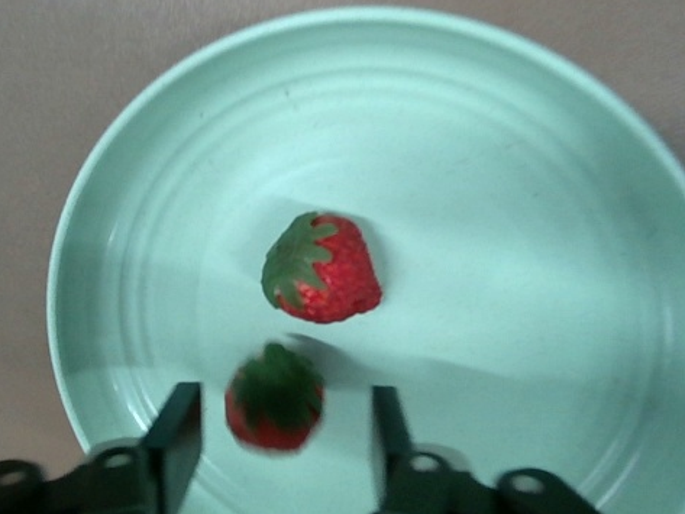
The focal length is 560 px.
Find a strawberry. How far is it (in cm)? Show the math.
Location: (317, 275)
Edges: (262, 287), (366, 252)
Size in the image = √((366 - 262)² + (287 - 252)²) = 110 px
True size ≈ 3.1 cm
Distance from the camera = focal length × true size / size in the image = 560 × 3.1 / 110 = 15.8 cm
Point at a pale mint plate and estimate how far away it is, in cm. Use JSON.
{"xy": [555, 326], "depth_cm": 16.5}
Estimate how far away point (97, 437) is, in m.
0.186
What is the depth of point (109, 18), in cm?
17.7
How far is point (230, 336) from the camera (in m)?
0.188
